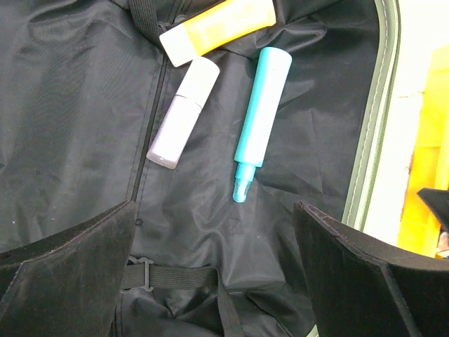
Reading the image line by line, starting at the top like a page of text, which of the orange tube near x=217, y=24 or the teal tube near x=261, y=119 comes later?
the teal tube
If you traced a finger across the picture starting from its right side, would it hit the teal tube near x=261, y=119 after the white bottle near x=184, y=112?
no
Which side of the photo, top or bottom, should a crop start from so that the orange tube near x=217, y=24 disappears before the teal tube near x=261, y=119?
top
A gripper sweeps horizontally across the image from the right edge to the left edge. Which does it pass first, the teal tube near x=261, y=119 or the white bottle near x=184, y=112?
the teal tube
